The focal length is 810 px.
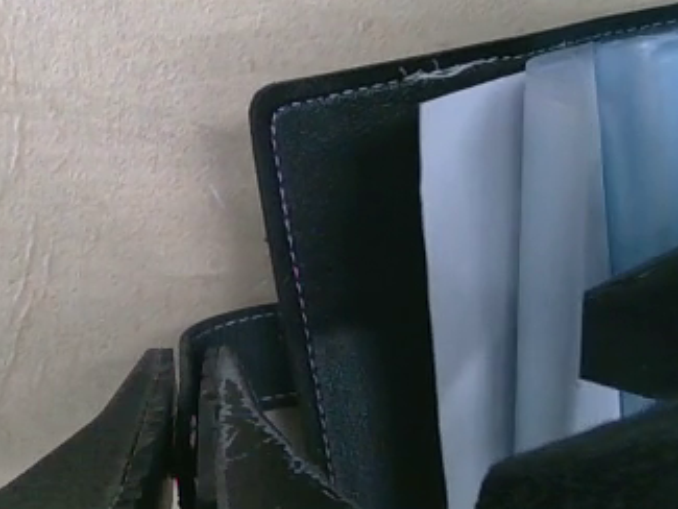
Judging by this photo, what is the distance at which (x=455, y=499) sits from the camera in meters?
0.173

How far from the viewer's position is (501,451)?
17.5cm

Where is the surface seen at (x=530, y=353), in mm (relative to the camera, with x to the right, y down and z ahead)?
(38, 20, 171)

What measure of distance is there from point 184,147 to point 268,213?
0.022m

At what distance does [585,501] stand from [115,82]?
108 mm

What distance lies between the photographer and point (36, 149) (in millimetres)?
152

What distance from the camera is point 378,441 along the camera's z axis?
0.171m

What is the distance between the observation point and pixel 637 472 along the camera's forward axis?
103 millimetres

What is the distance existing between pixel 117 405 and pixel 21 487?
2.9cm

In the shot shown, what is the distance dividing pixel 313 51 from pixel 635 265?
0.079m

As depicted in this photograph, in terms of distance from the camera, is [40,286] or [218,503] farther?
[40,286]

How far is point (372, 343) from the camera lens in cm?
16.7

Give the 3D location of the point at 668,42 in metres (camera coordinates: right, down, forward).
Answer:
(0.064, -0.042, 0.167)

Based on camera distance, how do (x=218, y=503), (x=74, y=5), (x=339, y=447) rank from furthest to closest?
(x=339, y=447), (x=74, y=5), (x=218, y=503)

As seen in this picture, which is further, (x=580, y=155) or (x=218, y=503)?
(x=580, y=155)

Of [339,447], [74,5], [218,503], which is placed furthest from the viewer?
[339,447]

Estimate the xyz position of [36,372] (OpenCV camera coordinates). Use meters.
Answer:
(-0.062, 0.024, 0.161)

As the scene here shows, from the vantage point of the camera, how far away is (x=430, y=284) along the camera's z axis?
0.166 metres

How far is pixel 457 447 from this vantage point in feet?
0.565

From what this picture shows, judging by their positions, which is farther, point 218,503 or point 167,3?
point 167,3

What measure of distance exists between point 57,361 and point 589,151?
4.58 inches

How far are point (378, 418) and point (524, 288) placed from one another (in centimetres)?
4.0

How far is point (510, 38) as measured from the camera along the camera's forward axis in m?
0.168
